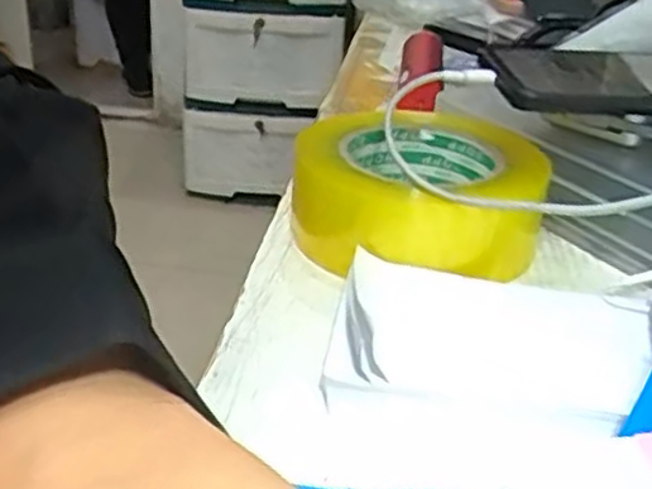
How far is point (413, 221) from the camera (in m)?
0.42
